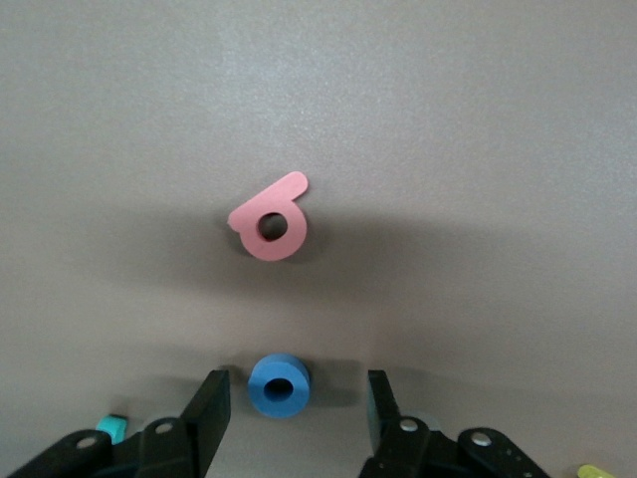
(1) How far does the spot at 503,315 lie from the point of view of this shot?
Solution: The depth is 157 mm.
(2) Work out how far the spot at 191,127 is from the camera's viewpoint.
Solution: I'd estimate 140 mm.
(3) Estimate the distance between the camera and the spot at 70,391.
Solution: Somewhere near 159 mm.
